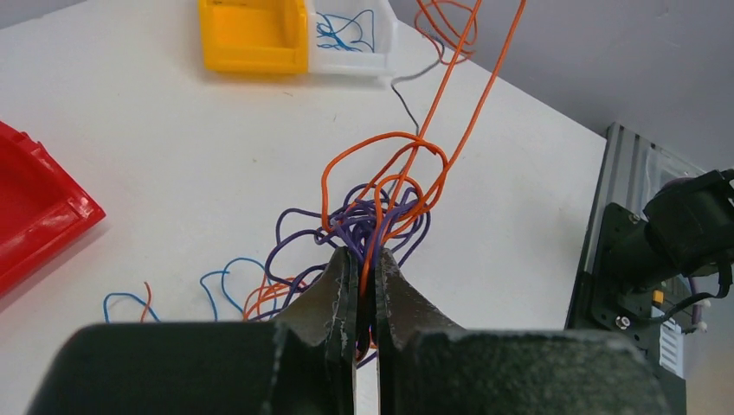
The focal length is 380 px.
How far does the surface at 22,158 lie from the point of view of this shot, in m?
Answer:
0.307 m
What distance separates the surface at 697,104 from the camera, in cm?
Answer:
56.9 cm
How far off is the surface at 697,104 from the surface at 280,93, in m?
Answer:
0.622 m
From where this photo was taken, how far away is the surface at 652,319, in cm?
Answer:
38.0 cm
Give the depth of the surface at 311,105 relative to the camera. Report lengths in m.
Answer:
0.439 m
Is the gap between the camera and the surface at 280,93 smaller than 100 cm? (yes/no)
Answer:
yes
